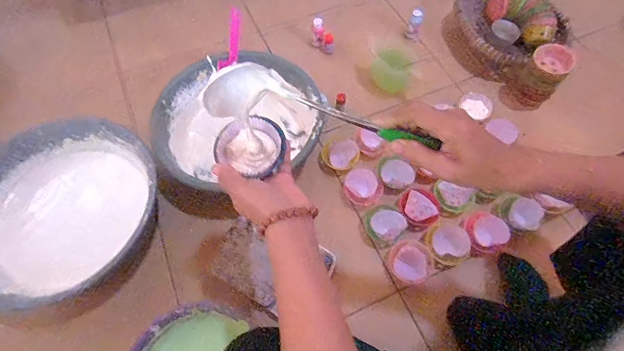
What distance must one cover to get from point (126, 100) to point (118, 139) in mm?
310

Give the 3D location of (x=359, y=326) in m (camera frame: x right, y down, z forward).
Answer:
(0.091, 0.289, 0.698)

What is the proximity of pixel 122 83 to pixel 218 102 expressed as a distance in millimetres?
849

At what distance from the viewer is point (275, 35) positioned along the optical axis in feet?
3.42

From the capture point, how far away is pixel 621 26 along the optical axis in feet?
3.21

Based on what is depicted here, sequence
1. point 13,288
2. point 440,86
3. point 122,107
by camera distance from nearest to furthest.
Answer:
point 13,288 < point 440,86 < point 122,107

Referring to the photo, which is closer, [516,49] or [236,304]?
[236,304]

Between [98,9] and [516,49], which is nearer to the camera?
[516,49]

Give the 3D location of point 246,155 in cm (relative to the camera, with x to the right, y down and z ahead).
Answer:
(-7.8, -2.4, 43.7)

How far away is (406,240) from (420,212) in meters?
0.07

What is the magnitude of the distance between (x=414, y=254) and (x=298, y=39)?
0.68 m

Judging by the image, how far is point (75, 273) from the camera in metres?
0.69

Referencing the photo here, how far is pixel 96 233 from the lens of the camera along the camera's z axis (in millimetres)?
741

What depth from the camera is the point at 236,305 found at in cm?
65.4

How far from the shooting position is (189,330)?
62.8 centimetres

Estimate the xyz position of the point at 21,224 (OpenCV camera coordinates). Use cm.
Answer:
(-57.5, 9.8, 72.3)

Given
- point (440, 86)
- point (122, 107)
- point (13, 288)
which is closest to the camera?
point (13, 288)

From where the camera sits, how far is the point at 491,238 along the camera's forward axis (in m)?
0.73

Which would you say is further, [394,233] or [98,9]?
[98,9]

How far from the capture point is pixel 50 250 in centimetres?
71.5

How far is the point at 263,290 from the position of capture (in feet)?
2.30

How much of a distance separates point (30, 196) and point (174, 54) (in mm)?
561

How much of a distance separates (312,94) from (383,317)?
0.47m
